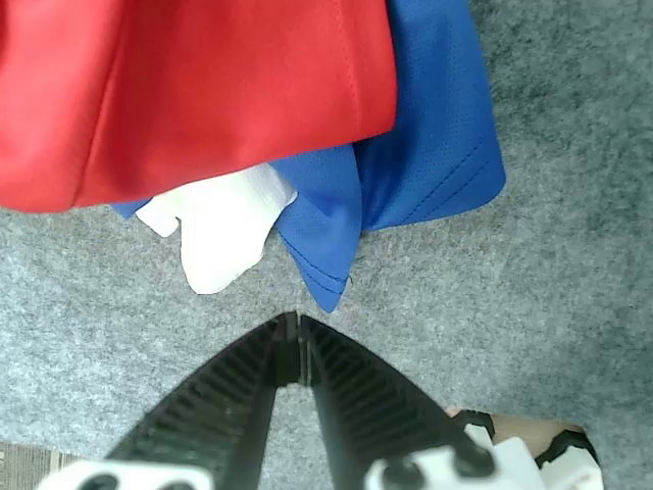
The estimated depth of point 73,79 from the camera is 4 inches.
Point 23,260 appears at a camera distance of 9 inches.
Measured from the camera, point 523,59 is 7 inches away.
